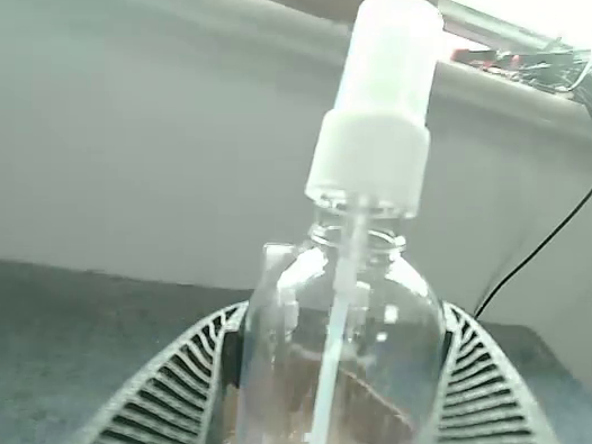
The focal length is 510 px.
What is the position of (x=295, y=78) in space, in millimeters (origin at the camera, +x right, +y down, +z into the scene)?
(0, -129, 452)

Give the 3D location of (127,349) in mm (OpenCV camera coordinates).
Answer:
(-129, 98, 399)

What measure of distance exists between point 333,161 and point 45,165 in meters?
0.405

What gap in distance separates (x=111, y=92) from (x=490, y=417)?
0.415m

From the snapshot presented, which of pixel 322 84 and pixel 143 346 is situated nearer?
pixel 143 346

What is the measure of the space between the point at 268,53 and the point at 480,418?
15.70 inches

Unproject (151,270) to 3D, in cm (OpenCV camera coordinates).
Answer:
(-13.9, 4.7, 49.7)

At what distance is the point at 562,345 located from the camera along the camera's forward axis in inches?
25.03

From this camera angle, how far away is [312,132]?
1.561 ft

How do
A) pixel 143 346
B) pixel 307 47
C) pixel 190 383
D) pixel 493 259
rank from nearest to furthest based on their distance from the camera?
1. pixel 190 383
2. pixel 143 346
3. pixel 307 47
4. pixel 493 259

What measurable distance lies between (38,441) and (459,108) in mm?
433

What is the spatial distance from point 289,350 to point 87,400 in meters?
0.284

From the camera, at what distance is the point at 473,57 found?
0.481m

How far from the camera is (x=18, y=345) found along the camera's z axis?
1.217ft

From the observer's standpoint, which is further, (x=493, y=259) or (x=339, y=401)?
(x=493, y=259)

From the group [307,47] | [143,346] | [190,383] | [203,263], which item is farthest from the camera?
[203,263]

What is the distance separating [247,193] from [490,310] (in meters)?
0.327

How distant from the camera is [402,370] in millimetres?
105

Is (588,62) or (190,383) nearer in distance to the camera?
(190,383)

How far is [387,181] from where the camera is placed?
10.2 centimetres

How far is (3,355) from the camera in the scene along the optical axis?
0.359 metres

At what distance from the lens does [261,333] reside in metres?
0.112

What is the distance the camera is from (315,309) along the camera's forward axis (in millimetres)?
105
